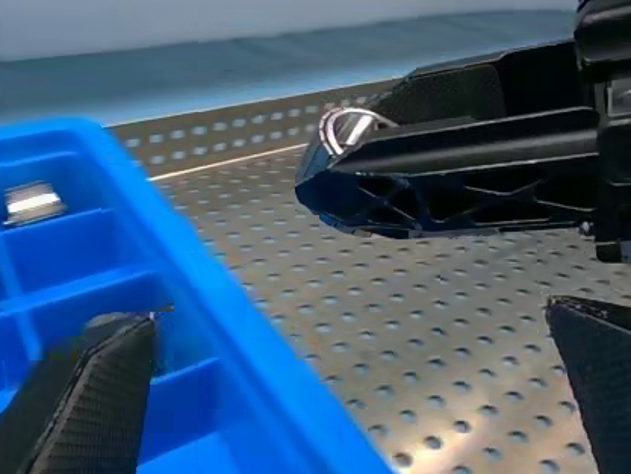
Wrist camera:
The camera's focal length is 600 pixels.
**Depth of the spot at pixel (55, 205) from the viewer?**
approximately 27.3 cm

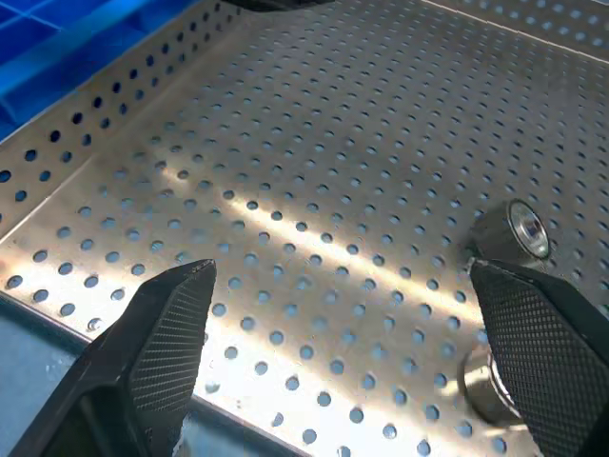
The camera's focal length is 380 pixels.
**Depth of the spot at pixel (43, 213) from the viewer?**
approximately 20.2 cm

